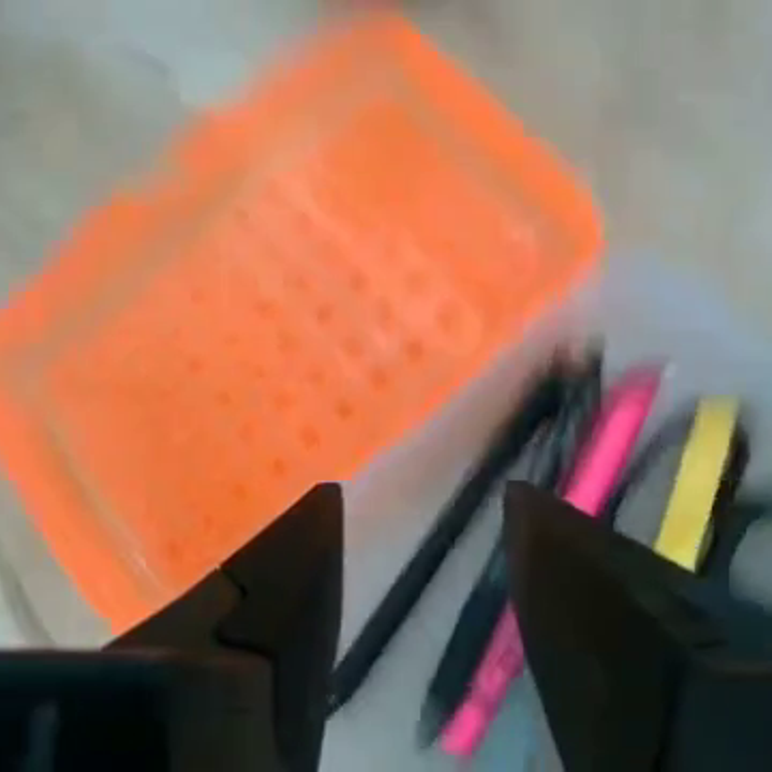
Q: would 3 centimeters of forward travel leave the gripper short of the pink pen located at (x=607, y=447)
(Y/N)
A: Y
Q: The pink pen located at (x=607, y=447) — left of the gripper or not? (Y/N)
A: N
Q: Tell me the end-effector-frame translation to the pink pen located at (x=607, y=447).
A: 6.2 centimeters right, 3.1 centimeters down, 8.7 centimeters forward
